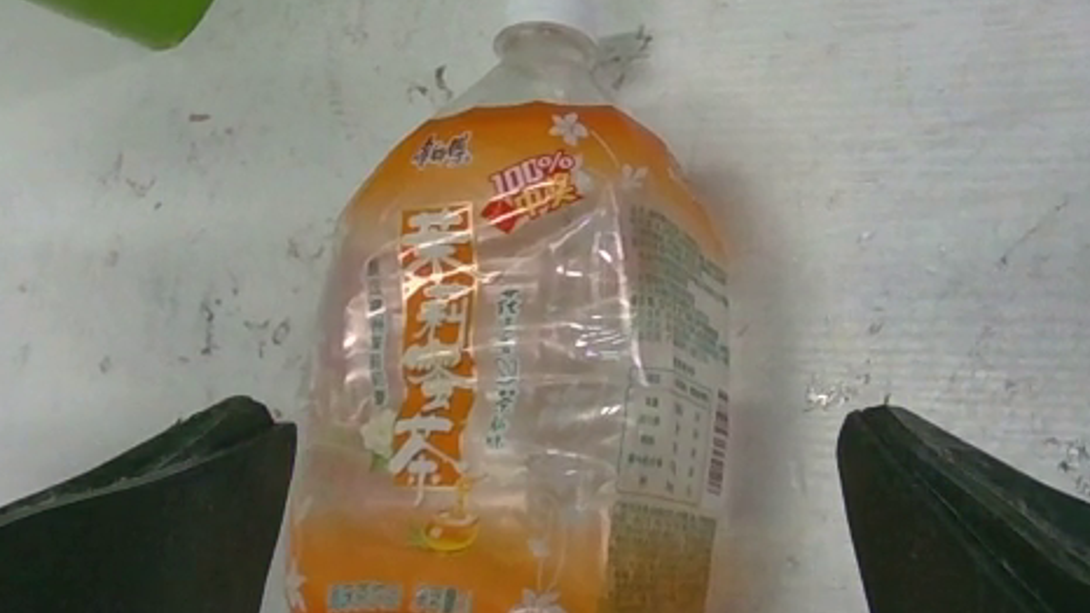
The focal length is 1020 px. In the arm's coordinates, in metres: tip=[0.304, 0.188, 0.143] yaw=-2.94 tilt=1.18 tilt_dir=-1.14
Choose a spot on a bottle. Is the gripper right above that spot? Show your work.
Bottle: at (511, 485)
Going straight down, the gripper lands at: (831, 480)
Gap right in the image: about -0.058 m
Gap up in the image: about -0.003 m
Image right, in the arm's axes = (cos(yaw), sin(yaw)) = (cos(-2.94), sin(-2.94)) = (-0.980, -0.200)
Image up, in the arm's axes = (-sin(yaw), cos(yaw)) = (0.200, -0.980)
Move = gap right * image right + gap up * image up = -0.058 * (-0.980, -0.200) + (-0.003) * (0.200, -0.980) = (0.056, 0.015) m
Goal = tip + move = (0.304, 0.188) + (0.056, 0.015) = (0.360, 0.203) m
Distance to move = sqrt(0.056^2 + 0.015^2) = 0.058 m
Lined up (within 0.02 m)? 0.058 >= 0.02, so no
